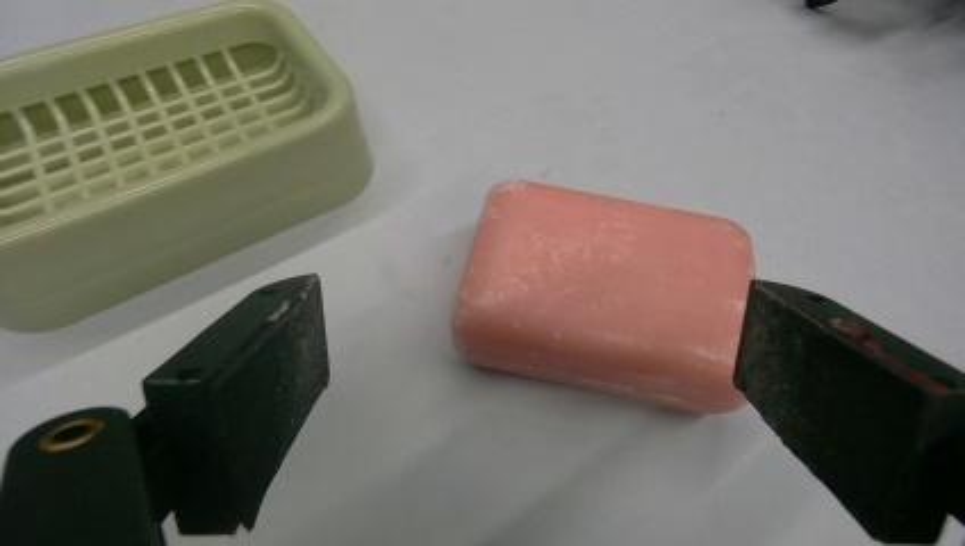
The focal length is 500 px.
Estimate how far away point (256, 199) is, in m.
0.150
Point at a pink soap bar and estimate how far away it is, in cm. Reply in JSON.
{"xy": [601, 301], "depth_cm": 12.1}
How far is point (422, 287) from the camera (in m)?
0.155
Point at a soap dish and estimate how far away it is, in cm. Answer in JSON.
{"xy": [183, 139], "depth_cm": 16.6}
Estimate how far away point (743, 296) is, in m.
0.124
